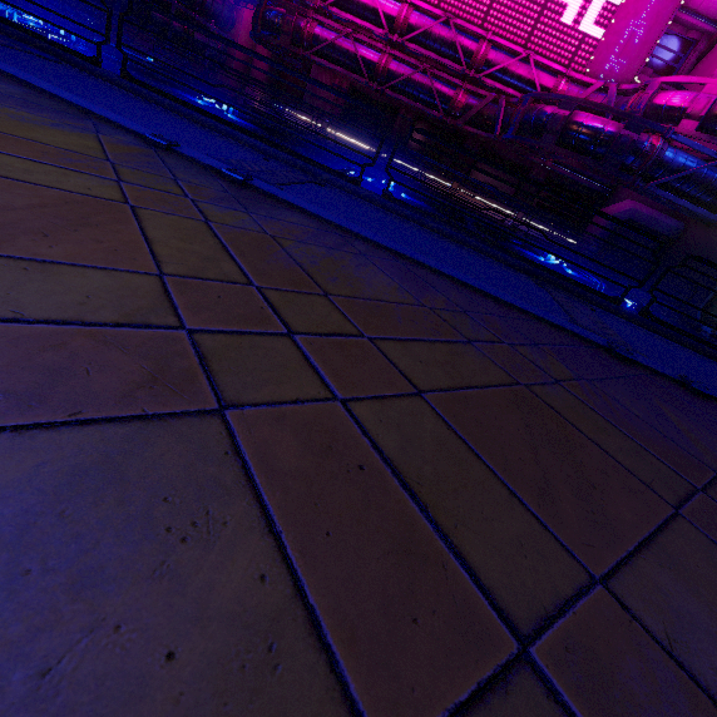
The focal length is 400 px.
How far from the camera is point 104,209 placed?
211 cm

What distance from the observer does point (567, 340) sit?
370 cm

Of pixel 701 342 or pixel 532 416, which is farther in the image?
pixel 701 342

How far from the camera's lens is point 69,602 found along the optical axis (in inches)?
26.8

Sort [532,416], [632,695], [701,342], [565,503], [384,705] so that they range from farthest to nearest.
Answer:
[701,342]
[532,416]
[565,503]
[632,695]
[384,705]

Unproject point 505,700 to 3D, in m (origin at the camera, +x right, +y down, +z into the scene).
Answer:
(0.30, 0.70, 0.83)

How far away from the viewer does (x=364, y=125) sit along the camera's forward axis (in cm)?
2877

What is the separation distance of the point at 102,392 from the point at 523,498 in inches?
54.3

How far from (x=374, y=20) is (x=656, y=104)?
16.3m

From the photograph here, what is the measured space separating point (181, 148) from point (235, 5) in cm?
3948

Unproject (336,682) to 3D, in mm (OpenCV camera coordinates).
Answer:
(-40, 591, 737)

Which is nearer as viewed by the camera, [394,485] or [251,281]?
[394,485]

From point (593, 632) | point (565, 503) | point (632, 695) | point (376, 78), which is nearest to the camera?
point (632, 695)

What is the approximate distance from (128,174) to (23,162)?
25.1 inches

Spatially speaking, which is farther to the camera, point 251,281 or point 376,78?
point 376,78

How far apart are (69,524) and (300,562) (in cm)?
47

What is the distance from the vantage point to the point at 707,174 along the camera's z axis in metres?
16.6

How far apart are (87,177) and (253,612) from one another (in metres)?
2.69

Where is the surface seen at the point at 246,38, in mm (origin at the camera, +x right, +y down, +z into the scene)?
(-9893, -28233, 35089)

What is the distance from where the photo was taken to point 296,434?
49.0 inches

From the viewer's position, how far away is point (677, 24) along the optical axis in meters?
23.6

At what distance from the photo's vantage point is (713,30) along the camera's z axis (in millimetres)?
22831

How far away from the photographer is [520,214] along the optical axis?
2818 cm
